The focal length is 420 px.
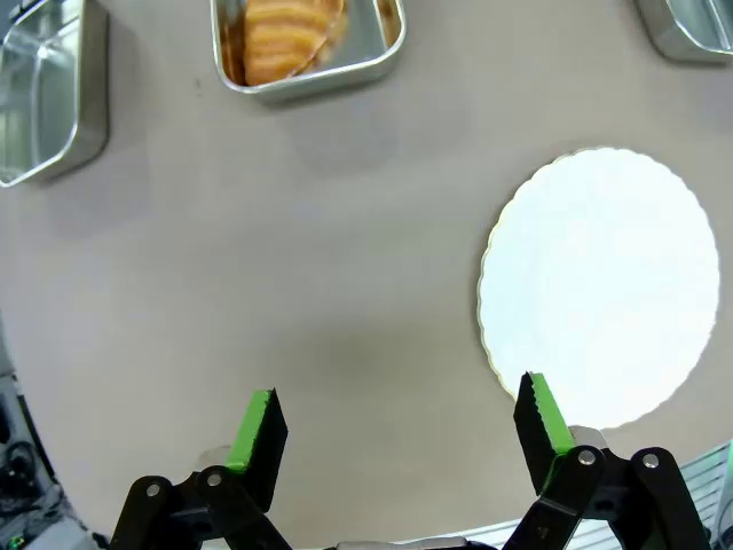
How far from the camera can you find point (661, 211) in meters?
0.271

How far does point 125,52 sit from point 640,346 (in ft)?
1.711

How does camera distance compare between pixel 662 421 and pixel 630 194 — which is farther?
pixel 662 421

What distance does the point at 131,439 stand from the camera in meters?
0.346

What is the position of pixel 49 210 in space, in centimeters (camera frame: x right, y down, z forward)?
(-31.3, -7.0, 32.3)

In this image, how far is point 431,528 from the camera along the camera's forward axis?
33.2cm

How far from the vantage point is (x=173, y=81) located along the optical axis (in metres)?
0.298

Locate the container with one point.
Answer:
(379, 50)

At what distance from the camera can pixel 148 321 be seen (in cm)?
32.6

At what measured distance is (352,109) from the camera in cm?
29.2

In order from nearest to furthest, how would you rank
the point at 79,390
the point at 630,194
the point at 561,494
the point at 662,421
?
the point at 561,494, the point at 630,194, the point at 662,421, the point at 79,390

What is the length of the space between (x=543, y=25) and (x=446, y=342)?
0.878 feet

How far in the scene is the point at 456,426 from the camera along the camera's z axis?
1.035ft

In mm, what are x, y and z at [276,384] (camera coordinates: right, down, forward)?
(-72, 83, 323)

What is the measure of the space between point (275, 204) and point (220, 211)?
4.6cm

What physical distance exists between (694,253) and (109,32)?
22.38 inches

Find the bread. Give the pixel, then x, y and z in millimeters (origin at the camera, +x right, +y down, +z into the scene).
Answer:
(286, 32), at (-57, -177, 256)

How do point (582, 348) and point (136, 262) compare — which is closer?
point (582, 348)

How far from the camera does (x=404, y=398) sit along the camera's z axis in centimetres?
31.6
